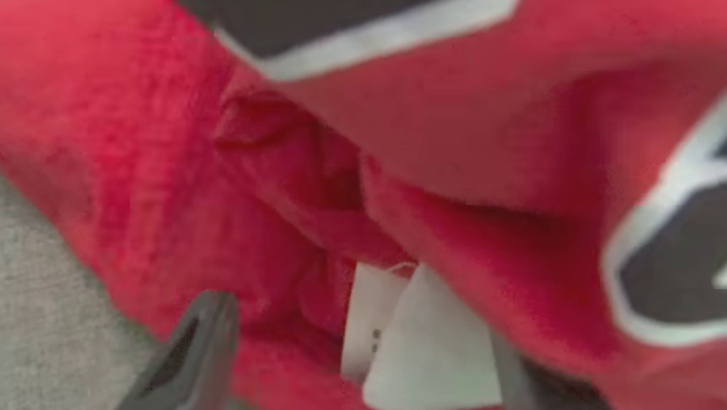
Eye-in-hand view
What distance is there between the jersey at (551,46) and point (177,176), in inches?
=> roughly 3.4in
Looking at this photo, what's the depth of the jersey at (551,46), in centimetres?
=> roughly 6.0cm
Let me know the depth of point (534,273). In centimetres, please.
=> roughly 7.9cm
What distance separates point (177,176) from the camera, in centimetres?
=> roughly 12.7cm
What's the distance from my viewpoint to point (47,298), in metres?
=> roughly 0.149m
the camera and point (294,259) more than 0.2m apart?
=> no
